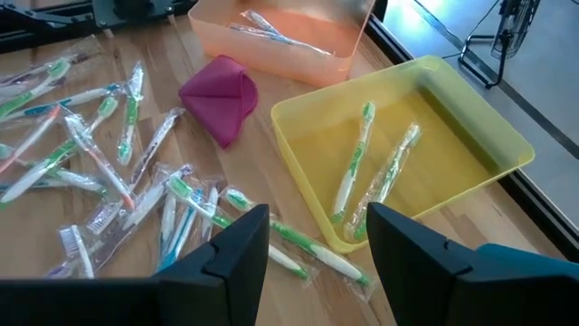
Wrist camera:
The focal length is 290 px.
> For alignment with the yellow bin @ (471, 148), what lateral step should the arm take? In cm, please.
right by 22.5 cm
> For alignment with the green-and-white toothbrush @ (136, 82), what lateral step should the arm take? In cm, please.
left by 25.0 cm
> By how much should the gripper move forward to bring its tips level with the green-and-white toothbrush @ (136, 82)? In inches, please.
13.9 in
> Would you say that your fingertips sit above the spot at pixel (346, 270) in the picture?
yes
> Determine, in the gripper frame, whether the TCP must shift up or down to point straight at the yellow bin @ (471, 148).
down
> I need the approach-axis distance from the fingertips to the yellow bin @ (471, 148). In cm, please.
27.5 cm
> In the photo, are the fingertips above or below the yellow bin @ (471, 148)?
below
